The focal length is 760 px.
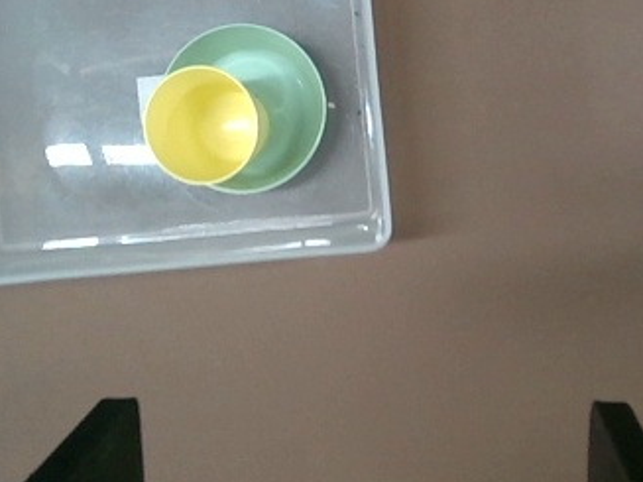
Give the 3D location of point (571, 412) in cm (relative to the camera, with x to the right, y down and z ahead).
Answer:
(19.4, 13.2, 58.8)

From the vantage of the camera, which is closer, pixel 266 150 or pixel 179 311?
pixel 266 150

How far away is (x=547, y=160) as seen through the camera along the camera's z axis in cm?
56.8

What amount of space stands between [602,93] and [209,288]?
33.8 centimetres

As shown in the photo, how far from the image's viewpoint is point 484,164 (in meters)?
0.574

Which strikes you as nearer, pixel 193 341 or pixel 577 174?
pixel 577 174

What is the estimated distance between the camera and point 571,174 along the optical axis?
567 millimetres

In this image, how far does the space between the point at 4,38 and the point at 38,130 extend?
2.97 inches

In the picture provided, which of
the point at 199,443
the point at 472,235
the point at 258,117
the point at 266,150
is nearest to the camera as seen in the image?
the point at 258,117

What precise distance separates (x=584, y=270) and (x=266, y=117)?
26.8 centimetres

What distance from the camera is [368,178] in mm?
585

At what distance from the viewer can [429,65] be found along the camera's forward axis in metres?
0.570

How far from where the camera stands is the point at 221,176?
52.0 centimetres

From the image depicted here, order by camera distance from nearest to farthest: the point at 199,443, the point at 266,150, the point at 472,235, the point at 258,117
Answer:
the point at 258,117 < the point at 266,150 < the point at 472,235 < the point at 199,443

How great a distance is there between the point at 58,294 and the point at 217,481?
0.190 metres

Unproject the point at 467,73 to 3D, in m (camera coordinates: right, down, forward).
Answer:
(0.111, -0.128, 0.567)

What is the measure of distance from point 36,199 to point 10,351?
11.9 cm

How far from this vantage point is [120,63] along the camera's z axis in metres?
0.596

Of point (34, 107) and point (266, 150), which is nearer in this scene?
point (266, 150)

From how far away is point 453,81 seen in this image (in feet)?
1.866

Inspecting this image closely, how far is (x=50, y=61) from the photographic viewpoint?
601mm

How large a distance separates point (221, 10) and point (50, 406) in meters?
0.333

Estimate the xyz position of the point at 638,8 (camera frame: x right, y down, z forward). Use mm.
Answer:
(242, -177, 546)
